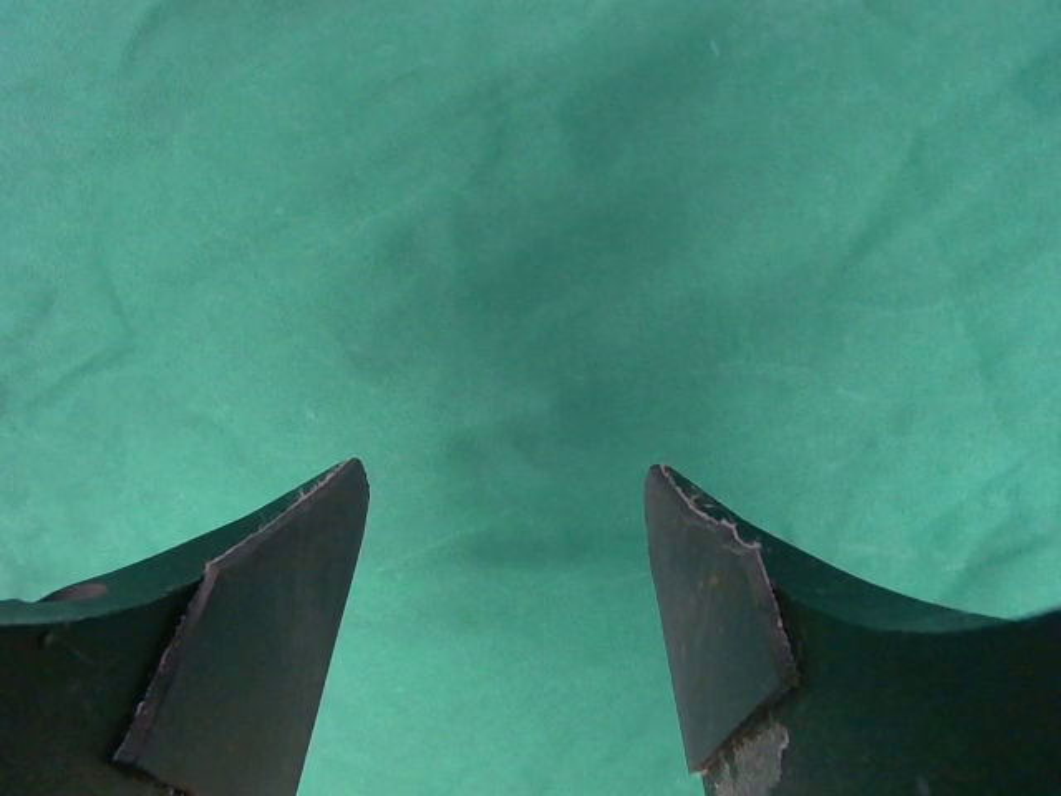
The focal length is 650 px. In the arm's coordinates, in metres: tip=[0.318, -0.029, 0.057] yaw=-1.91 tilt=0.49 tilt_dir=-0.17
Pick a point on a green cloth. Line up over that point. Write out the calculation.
Green cloth: pixel (514, 252)
Spot straight below the gripper: (523, 405)
Gap right in the image ≈ -0.003 m
Gap up in the image ≈ 0.044 m
Image right, in the arm's axes = (cos(yaw), sin(yaw)) = (cos(-1.91), sin(-1.91)) = (-0.333, -0.943)
Image up, in the arm's axes = (-sin(yaw), cos(yaw)) = (0.943, -0.333)
Move = gap right * image right + gap up * image up = -0.003 * (-0.333, -0.943) + 0.044 * (0.943, -0.333) = (0.042, -0.012) m
New position = tip + move = (0.318, -0.029) + (0.042, -0.012) = (0.360, -0.041) m
Distance to move = sqrt(0.042^2 + (-0.012)^2) = 0.044 m
Already lined up (within 0.02 m)? 0.044 >= 0.02, so no
